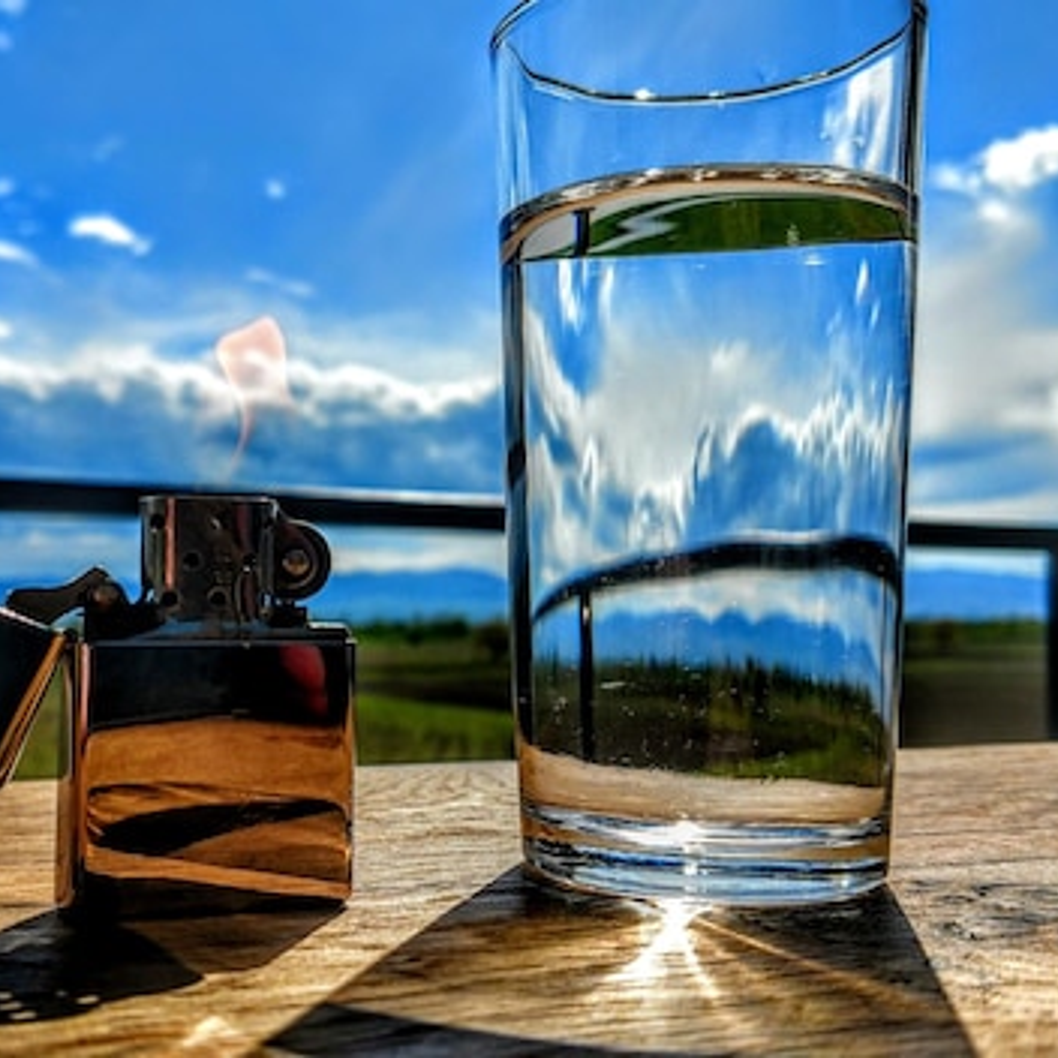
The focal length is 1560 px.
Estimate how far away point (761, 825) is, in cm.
20.1
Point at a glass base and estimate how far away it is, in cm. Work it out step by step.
Position in the image: (704, 858)
Opposite edges: (524, 849), (885, 867)
Apparent span = sqrt((885 - 524)^2 + (867 - 849)^2) = 361 px
Physical span ≈ 4.7 cm
Distance = focal length * physical span / apparent span = 1560 * 4.7 / 361 = 20.3 cm
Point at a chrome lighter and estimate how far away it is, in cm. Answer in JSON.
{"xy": [142, 695], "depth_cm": 19.8}
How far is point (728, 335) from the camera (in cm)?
20.4
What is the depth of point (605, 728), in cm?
20.7
